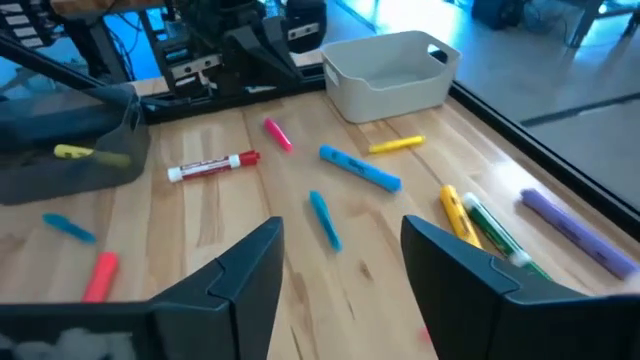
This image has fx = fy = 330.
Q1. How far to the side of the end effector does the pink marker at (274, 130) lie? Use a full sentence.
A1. Compared with the fingertips, the pink marker at (274, 130) sits off to the side by 7.7 centimeters left.

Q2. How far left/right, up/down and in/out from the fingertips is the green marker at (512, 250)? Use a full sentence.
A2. Along the gripper's own axes, the green marker at (512, 250) is offset from the fingertips by 18.0 centimeters right, 12.3 centimeters down and 17.6 centimeters forward.

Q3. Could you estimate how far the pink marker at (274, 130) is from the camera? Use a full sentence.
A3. The camera sees the pink marker at (274, 130) at a depth of 49.7 centimeters.

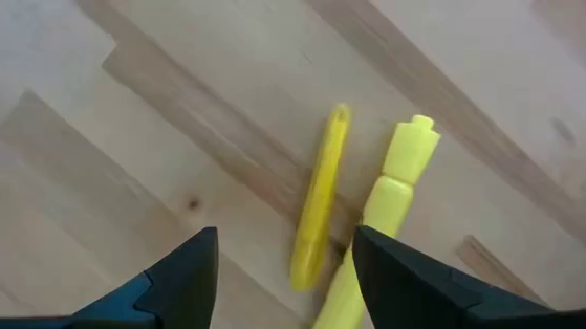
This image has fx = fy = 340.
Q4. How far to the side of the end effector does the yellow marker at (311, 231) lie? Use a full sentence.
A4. Compared with the fingertips, the yellow marker at (311, 231) sits off to the side by 1.3 centimeters right.

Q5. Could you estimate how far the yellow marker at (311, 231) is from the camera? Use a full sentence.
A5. The camera sees the yellow marker at (311, 231) at a depth of 15.8 centimeters.

